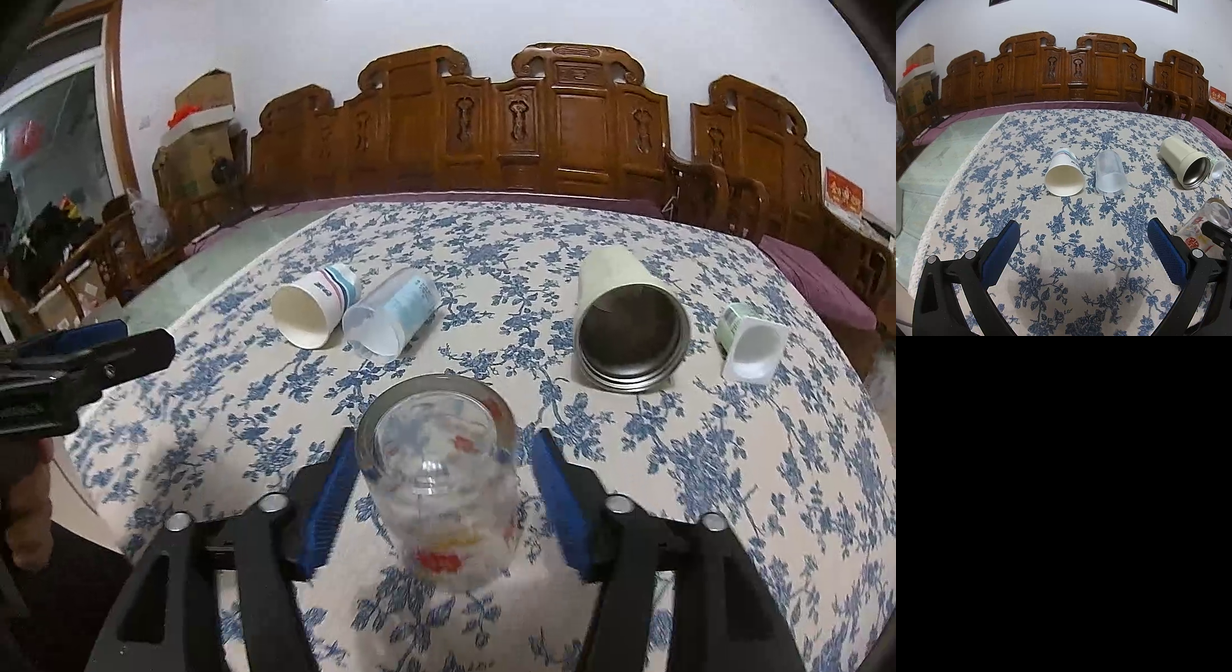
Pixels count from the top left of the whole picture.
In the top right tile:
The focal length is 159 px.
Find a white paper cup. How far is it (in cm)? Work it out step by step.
Pixel: (1064, 175)
Edge pixels: (1044, 182), (1078, 166)
Apparent size = √((1078 - 1044)² + (182 - 166)²) = 38 px
Physical size ≈ 6.6 cm
Depth = focal length × physical size / apparent size = 159 × 6.6 / 38 = 27.6 cm
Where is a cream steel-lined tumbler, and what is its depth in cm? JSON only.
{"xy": [1185, 162], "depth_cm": 29.2}
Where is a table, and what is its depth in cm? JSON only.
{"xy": [1058, 134], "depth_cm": 48.7}
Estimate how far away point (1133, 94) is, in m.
1.233
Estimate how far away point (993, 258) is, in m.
0.069
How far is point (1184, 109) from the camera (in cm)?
87.5
